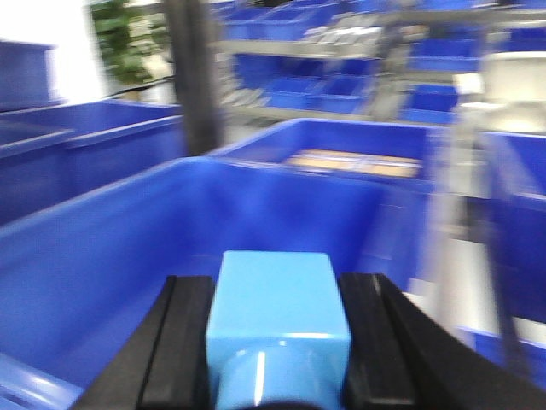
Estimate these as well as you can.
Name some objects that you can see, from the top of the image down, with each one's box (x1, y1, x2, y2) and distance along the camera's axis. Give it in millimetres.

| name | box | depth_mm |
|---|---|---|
| blue plastic bin | [0, 41, 60, 111] | 1131 |
| blue plastic bin | [0, 100, 186, 197] | 789 |
| blue plastic bin | [210, 120, 446, 192] | 901 |
| blue plastic bin | [0, 120, 71, 225] | 658 |
| blue plastic bin | [481, 133, 546, 323] | 840 |
| blue plastic bin | [0, 158, 427, 388] | 453 |

